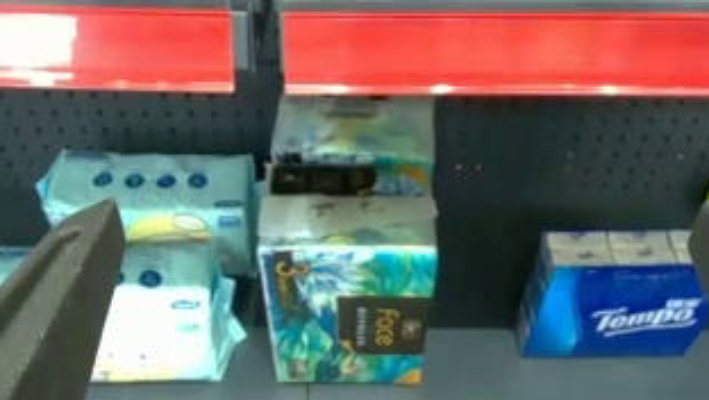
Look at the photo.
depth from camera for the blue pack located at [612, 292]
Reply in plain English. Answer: The camera is 61.4 centimeters from the blue pack located at [612, 292].
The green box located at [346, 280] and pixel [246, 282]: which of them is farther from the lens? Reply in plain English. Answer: Looks like pixel [246, 282].
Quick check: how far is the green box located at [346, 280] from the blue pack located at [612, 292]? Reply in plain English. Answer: Roughly 23.0 centimeters in a straight line.
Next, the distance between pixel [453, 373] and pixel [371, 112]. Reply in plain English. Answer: Straight line: 24.9 centimeters.
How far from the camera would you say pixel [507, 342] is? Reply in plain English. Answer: Estimated at 69.9 centimeters.
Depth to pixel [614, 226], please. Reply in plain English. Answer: Estimated at 80.8 centimeters.
